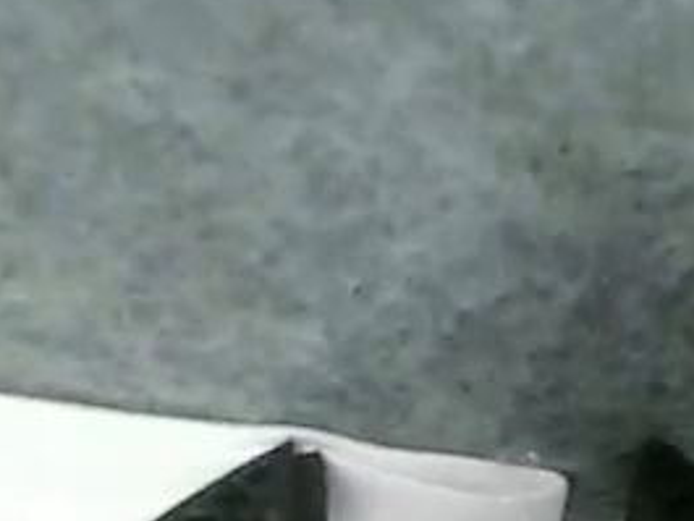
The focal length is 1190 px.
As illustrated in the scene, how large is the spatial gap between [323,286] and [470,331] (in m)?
0.01

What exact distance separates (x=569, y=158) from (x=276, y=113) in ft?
0.08

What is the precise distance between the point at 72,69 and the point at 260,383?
0.114 feet

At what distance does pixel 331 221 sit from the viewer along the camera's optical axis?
103 mm

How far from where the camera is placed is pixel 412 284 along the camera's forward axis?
10.6 centimetres

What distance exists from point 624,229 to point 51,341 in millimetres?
55

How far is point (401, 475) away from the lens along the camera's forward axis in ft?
0.39

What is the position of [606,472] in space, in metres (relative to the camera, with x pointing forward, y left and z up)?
(0.116, -0.026, -0.021)

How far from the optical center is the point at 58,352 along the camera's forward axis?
115 millimetres

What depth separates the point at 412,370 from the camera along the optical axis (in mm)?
111

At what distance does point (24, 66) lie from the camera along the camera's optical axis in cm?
9.8

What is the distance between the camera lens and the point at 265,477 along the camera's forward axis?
0.384 ft

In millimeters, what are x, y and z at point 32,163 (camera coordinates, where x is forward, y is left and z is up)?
(103, 27, 8)

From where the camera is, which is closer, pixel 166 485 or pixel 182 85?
pixel 182 85

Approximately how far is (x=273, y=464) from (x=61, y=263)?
0.03 metres

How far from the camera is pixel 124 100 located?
3.89 inches

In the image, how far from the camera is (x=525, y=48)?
0.09m

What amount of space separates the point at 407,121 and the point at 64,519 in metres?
0.06

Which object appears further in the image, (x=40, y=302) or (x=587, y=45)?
(x=40, y=302)

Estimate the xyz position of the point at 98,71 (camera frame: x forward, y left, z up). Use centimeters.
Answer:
(9.8, 2.0, 1.5)

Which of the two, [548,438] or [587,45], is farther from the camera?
[548,438]
